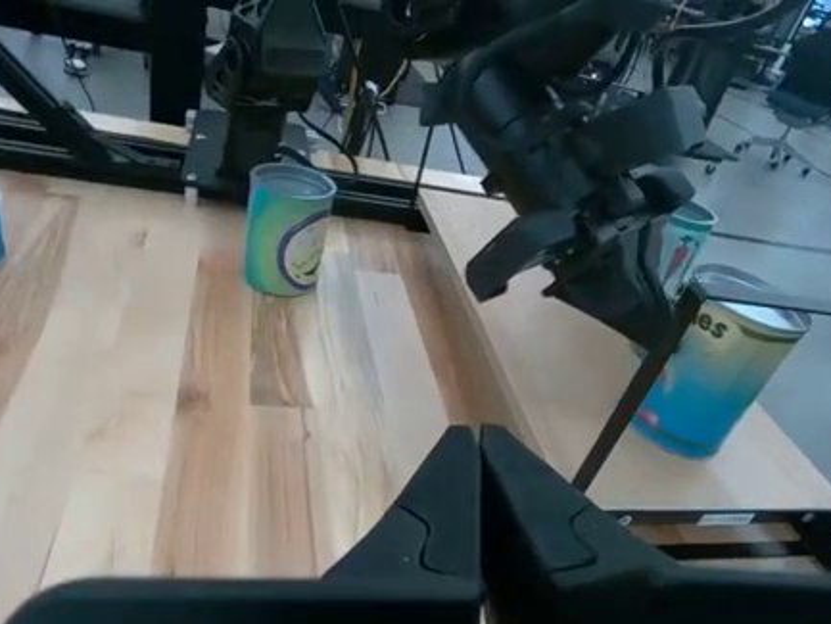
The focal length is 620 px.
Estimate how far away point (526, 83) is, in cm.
35.7
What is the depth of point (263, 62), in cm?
51.2
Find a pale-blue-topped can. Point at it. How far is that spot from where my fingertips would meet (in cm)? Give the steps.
Where the fingertips would meet: at (470, 454), depth ≈ 10.9 cm
Pale-blue-topped can: at (290, 189), depth ≈ 46.9 cm
Forward = object depth - fingertip depth = 46.9 - 10.9 = 36.0 cm
Right of the fingertips ≈ -10.2 cm
Down from the fingertips ≈ -14.0 cm
Total distance = sqrt(forward^2 + right^2 + down^2) = sqrt(36.0^2 + (-10.2)^2 + (-14.0)^2) = 40.0 cm
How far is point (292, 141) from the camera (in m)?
0.651
